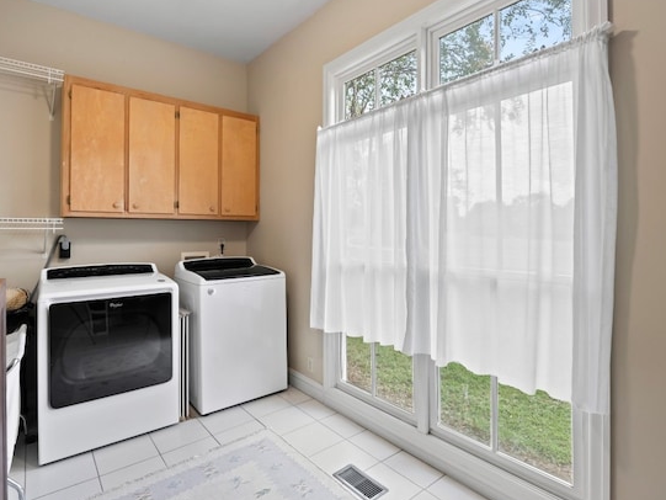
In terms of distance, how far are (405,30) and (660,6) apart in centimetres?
118

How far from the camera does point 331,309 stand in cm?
244

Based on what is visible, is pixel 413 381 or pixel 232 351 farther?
pixel 232 351

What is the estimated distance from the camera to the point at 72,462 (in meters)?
2.11

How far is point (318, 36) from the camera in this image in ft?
8.76

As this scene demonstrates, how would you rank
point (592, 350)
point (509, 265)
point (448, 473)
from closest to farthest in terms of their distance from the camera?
point (592, 350) < point (509, 265) < point (448, 473)

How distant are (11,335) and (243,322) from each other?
1.29 metres

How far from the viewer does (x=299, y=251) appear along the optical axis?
291 cm

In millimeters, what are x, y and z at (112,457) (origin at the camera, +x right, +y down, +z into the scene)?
(-1236, 1167, 2149)

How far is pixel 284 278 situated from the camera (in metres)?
2.93

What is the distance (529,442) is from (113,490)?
6.55 feet

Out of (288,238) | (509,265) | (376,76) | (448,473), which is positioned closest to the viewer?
(509,265)

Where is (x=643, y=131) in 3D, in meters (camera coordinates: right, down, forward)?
(1.09, -0.42, 1.20)

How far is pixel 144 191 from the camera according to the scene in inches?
110

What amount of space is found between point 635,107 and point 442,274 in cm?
98

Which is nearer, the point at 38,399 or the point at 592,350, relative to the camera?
the point at 592,350

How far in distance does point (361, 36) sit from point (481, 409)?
2343mm

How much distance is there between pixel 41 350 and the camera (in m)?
2.08

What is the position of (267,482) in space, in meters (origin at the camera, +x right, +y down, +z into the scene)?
(-0.32, 1.17, 1.88)

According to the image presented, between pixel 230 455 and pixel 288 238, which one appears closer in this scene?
pixel 230 455

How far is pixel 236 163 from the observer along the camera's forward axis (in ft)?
10.6

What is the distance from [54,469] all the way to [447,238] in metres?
2.40

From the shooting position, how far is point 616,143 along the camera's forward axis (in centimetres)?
124
